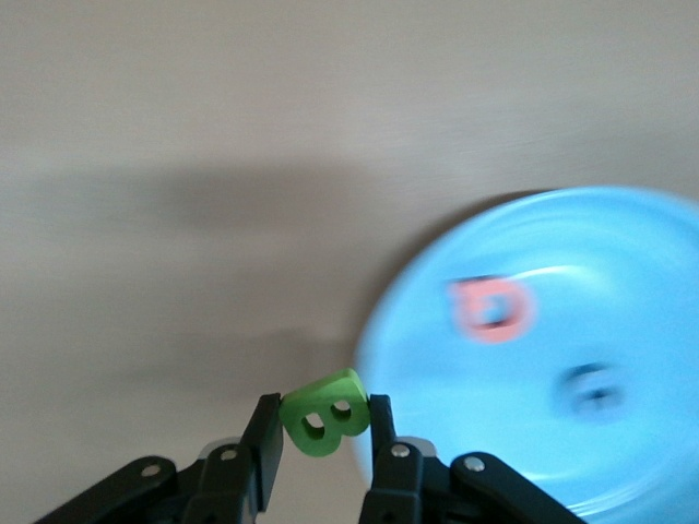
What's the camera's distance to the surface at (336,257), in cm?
20.7 cm.
